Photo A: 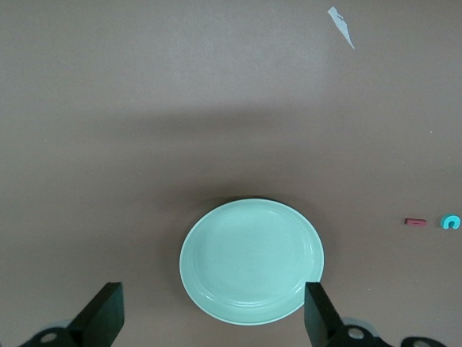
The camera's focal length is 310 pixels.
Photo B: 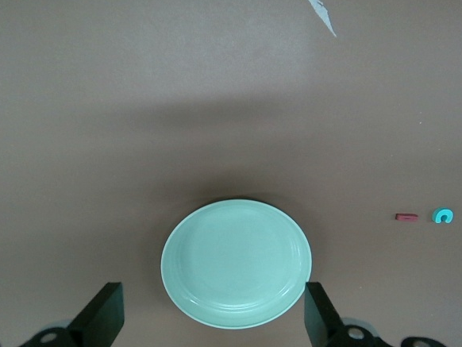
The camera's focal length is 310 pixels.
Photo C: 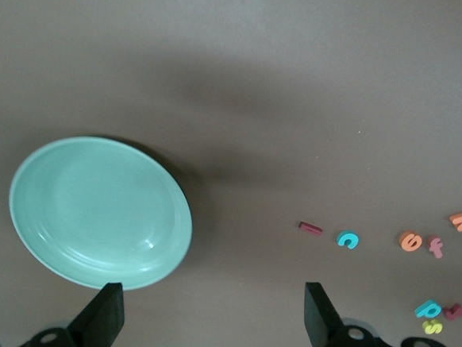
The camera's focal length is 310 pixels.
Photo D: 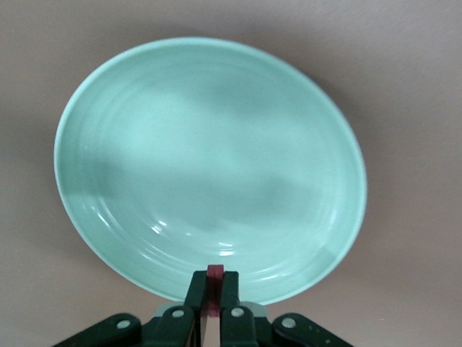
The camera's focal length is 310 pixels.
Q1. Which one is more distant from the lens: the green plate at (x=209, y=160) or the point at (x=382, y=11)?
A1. That's the green plate at (x=209, y=160).

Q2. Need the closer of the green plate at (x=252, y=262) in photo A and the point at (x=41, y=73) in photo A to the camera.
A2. The point at (x=41, y=73) in photo A.

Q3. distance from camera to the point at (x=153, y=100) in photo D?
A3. 191 millimeters from the camera.

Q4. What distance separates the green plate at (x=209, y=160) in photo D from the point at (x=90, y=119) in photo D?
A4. ~78 millimeters

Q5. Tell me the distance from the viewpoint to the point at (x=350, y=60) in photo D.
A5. Close to 171 millimeters.

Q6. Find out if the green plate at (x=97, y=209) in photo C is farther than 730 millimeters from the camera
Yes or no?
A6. No.

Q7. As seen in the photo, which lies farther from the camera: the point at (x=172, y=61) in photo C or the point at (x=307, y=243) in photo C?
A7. That's the point at (x=307, y=243) in photo C.

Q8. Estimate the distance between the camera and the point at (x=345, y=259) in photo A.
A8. Roughly 448 millimeters from the viewpoint.

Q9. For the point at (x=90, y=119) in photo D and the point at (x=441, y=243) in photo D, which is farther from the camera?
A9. That's the point at (x=441, y=243) in photo D.

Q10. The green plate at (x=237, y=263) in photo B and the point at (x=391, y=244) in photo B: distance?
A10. Around 218 millimeters, point to point.

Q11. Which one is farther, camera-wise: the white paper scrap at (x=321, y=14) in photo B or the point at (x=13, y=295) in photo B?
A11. The point at (x=13, y=295) in photo B lies farther out.

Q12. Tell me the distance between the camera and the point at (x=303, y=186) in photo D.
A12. The point at (x=303, y=186) in photo D sits about 205 millimeters away.

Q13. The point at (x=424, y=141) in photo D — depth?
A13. The camera is 187 millimeters from the point at (x=424, y=141) in photo D.

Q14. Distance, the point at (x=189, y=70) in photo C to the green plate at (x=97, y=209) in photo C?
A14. They're about 192 millimeters apart.

